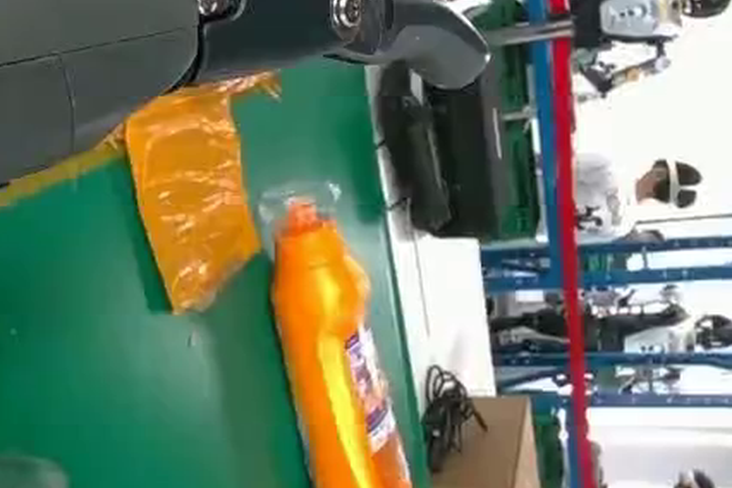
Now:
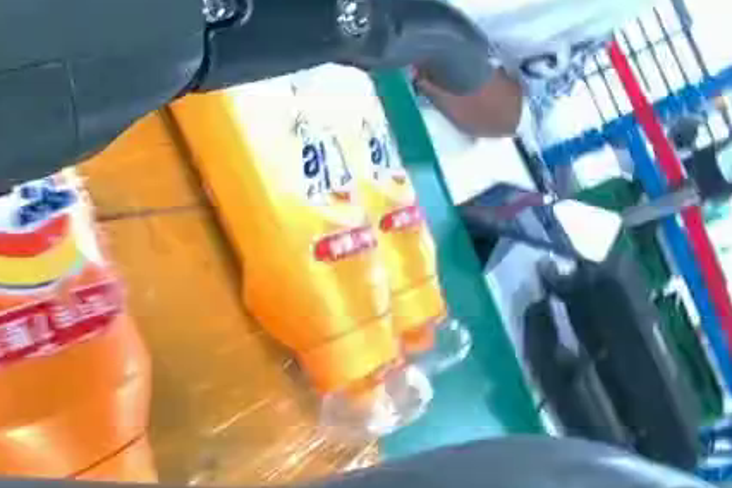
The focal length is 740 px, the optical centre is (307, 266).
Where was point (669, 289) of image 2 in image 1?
[522, 114]
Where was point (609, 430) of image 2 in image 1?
[429, 178]
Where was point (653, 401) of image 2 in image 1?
[473, 166]
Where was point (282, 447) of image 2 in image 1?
hidden
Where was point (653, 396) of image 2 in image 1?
[474, 161]
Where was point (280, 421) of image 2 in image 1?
hidden
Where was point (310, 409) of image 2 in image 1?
hidden
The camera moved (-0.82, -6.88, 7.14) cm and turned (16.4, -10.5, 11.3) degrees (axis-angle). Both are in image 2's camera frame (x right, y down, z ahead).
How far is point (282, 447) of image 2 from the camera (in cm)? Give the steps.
In image 1: hidden, so can't triangulate
Depth by eye ~ 36.3 cm
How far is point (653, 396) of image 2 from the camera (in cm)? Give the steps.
In image 1: (474, 161)
Lens distortion: small
Corrected for the turn = (474, 161) rotated by (-16.4, 10.5, -11.3) degrees = (619, 327)
Parallax in y = 327 - 396 = -69 px
Pixels from centre = 327 - 266 = 61 px
Depth = (focal length * move down - pixels from centre * move ahead) / parallax = (740 * (-6.88) - 61 * 7.14) / (-69) = (-5091.2 - 435.54) / (-69) = -5526.74 / (-69) = 80.1 cm
